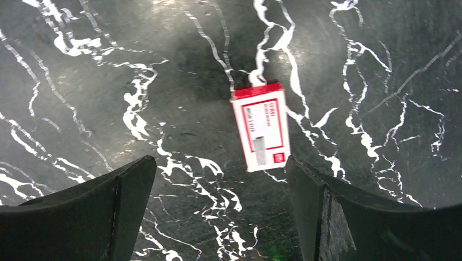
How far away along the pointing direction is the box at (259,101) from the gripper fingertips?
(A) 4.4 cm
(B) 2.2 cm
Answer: (A)
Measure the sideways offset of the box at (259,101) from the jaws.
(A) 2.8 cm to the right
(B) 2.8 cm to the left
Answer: (A)
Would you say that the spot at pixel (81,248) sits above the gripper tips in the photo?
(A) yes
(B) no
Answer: (B)
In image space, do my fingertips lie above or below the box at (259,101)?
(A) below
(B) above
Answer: (A)
